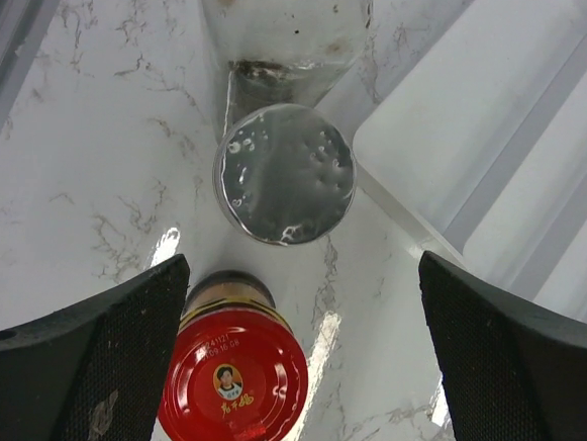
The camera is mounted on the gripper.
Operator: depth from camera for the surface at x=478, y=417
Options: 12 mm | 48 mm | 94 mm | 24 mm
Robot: 94 mm
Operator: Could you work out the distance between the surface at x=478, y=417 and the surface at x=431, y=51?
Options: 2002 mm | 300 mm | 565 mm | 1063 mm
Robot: 300 mm
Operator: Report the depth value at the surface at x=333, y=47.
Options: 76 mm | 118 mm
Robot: 118 mm
